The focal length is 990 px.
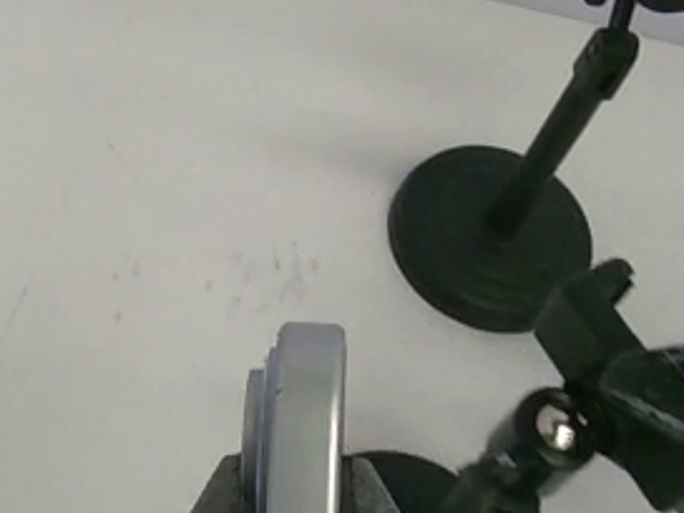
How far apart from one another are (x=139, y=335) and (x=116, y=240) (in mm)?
54

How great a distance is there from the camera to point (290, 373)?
114 millimetres

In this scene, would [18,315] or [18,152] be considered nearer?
[18,315]

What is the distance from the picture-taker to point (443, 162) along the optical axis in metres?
0.546

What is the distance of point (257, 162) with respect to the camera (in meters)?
0.538

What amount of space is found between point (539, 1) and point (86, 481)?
42.2 cm

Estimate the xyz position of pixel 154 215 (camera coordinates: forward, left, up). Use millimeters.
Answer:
(505, 96, 20)

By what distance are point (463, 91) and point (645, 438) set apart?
339mm

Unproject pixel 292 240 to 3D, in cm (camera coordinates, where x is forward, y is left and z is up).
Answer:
(51.6, 2.6, 0.8)

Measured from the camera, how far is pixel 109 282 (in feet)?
1.569

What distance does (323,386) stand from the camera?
0.371 ft

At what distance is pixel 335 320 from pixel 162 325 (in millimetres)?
87

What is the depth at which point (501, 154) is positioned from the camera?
558 mm

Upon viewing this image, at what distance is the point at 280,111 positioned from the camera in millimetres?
561

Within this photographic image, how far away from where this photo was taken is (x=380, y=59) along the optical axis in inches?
23.62

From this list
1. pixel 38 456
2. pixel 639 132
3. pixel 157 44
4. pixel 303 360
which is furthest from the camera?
pixel 639 132

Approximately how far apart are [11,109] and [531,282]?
0.286 m

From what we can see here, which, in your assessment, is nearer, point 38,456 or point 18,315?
point 38,456

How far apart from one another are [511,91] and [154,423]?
305 millimetres

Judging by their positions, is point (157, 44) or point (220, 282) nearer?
point (220, 282)

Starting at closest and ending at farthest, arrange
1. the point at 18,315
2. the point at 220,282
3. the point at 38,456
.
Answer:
the point at 38,456 → the point at 18,315 → the point at 220,282

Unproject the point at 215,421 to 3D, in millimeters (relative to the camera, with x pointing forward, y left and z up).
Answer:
(452, 59, -77)

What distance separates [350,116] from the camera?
57.0 centimetres
